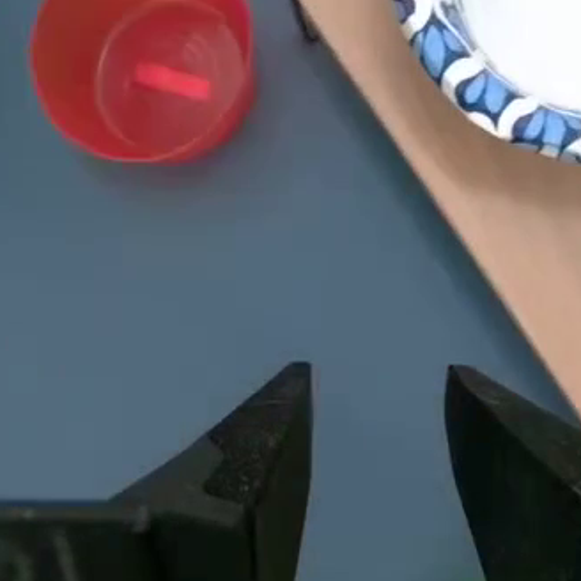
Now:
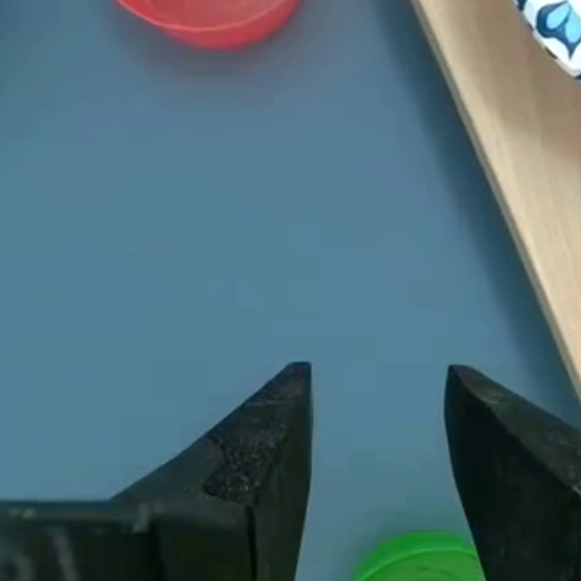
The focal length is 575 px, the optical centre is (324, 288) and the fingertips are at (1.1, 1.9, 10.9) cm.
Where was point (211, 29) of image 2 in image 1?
[167, 152]
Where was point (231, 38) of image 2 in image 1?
[192, 152]
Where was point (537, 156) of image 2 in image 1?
[503, 213]
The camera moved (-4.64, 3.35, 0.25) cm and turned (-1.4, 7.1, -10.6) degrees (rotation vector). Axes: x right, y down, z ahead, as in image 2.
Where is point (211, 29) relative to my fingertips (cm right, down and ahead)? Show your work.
Same point in image 1: (167, 152)
Lens distortion: small
With the camera's turn undone = (167, 152) rotated by (1.4, -7.1, 10.6) degrees = (117, 97)
Disparity in x = 117 - 211 = -94 px
Pixels from centre = 117 - 324 = -207 px
Depth = (focal length × move right - pixels from centre × move ahead) / disparity = (575 × (-4.64) - (-207) × 0.25) / (-94) = (-2668 - (-51.75)) / (-94) = -2616.25 / (-94) = 27.8 cm
Right of the camera = (x - centre x) × depth / focal length = (211 - 324) × 27.8 / 575 = -5.5 cm
Down from the camera = (y - centre y) × depth / focal length = (29 - 288) × 27.8 / 575 = -12.5 cm
Offset = (right, down, depth) - fingertips = (-5.5, -12.5, 27.8) - (1.1, 1.9, 10.9) = (-6.6, -14.4, 16.9) cm
Would the fingertips close on that exact spot? no
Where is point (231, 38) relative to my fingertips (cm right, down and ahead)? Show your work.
Same point in image 1: (192, 152)
Lens distortion: small
With the camera's turn undone = (192, 152) rotated by (1.4, -7.1, 10.6) degrees = (144, 102)
Disparity in x = 144 - 231 = -87 px
Pixels from centre = 144 - 324 = -180 px
Depth = (focal length × move right - pixels from centre × move ahead) / disparity = (575 × (-4.64) - (-180) × 0.25) / (-87) = (-2668 - (-45)) / (-87) = -2623 / (-87) = 30.1 cm
Right of the camera = (x - centre x) × depth / focal length = (231 - 324) × 30.1 / 575 = -4.9 cm
Down from the camera = (y - centre y) × depth / focal length = (38 - 288) × 30.1 / 575 = -13.1 cm
Offset = (right, down, depth) - fingertips = (-4.9, -13.1, 30.1) - (1.1, 1.9, 10.9) = (-6.0, -15.0, 19.2) cm
Would the fingertips close on that exact spot? no
